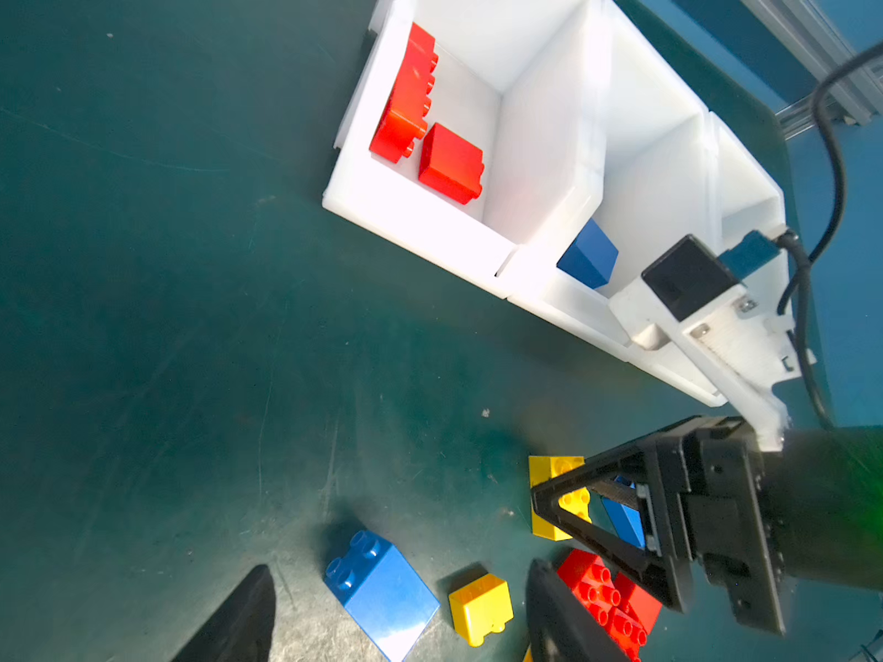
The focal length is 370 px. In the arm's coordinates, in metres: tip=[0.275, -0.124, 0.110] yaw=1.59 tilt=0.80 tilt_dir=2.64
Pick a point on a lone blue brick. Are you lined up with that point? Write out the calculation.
Lone blue brick: at (380, 590)
Where the gripper would land if lowered vertically: (309, 491)
Gap right in the image ≈ 0.025 m
Gap up in the image ≈ -0.035 m
Image right, in the arm's axes = (cos(yaw), sin(yaw)) = (cos(1.59), sin(1.59)) = (-0.019, 1.000)
Image up, in the arm's axes = (-sin(yaw), cos(yaw)) = (-1.000, -0.019)
Move = gap right · image right + gap up · image up = 0.025 · (-0.019, 1.000) + (-0.035) · (-1.000, -0.019) = (0.035, 0.026) m
Goal = tip + move = (0.275, -0.124) + (0.035, 0.026) = (0.310, -0.098) m
Distance to move = √(0.035² + 0.026²) = 0.044 m
Lined up (within 0.02 m)? 0.044 ≥ 0.02, so no
